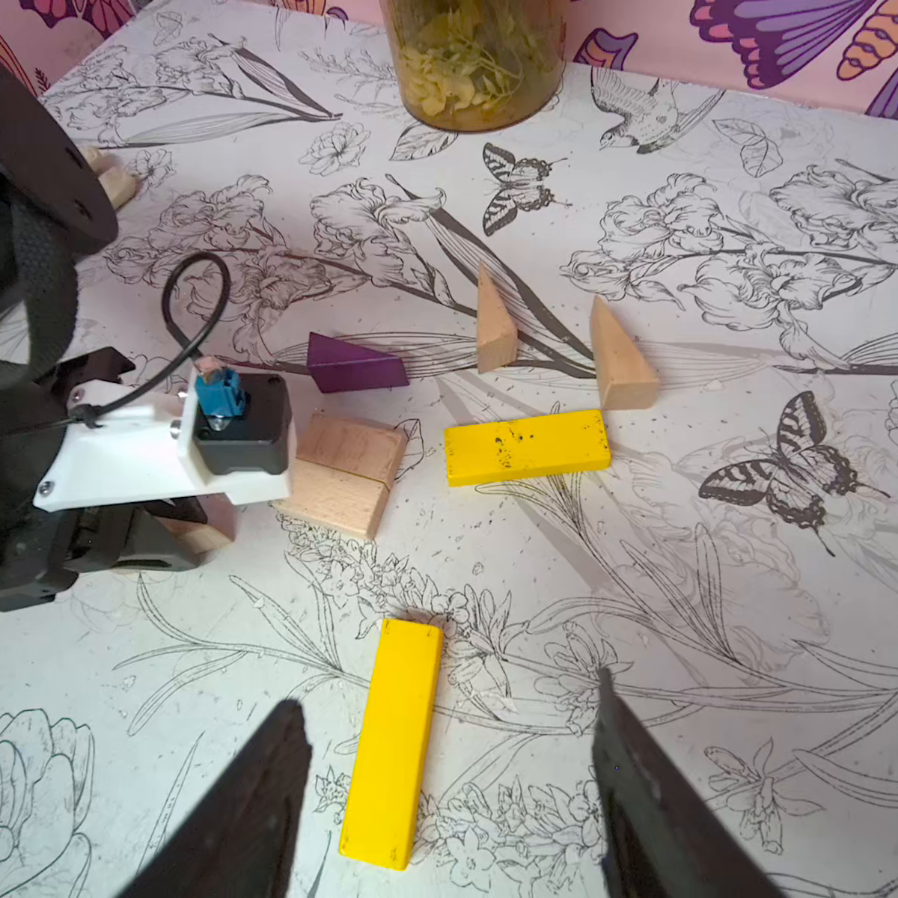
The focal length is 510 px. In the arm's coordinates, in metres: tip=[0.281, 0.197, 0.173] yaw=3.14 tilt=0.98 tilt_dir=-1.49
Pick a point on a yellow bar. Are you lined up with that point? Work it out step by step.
Yellow bar: at (524, 447)
Going straight down, the gripper lands at: (495, 737)
Gap right in the image ≈ 0.023 m
Gap up in the image ≈ 0.133 m
Image right, in the arm's axes = (cos(yaw), sin(yaw)) = (cos(3.14), sin(3.14)) = (-1.000, 0.002)
Image up, in the arm's axes = (-sin(yaw), cos(yaw)) = (-0.002, -1.000)
Move = gap right × image right + gap up × image up = 0.023 × (-1.000, 0.002) + 0.133 × (-0.002, -1.000) = (-0.023, -0.133) m
New position = tip + move = (0.281, 0.197) + (-0.023, -0.133) = (0.258, 0.064) m
Distance to move = √((-0.023)² + (-0.133)²) = 0.135 m
Lined up (within 0.02 m)? 0.135 ≥ 0.02, so no
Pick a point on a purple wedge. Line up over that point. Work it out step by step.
Purple wedge: at (351, 365)
Going straight down, the gripper lands at: (495, 737)
Gap right in the image ≈ -0.077 m
Gap up in the image ≈ 0.182 m
Image right, in the arm's axes = (cos(yaw), sin(yaw)) = (cos(3.14), sin(3.14)) = (-1.000, 0.002)
Image up, in the arm's axes = (-sin(yaw), cos(yaw)) = (-0.002, -1.000)
Move = gap right × image right + gap up × image up = -0.077 × (-1.000, 0.002) + 0.182 × (-0.002, -1.000) = (0.077, -0.182) m
New position = tip + move = (0.281, 0.197) + (0.077, -0.182) = (0.358, 0.015) m
Distance to move = √(0.077² + (-0.182)²) = 0.198 m
Lined up before moving (within 0.02 m)? 0.198 ≥ 0.02, so no
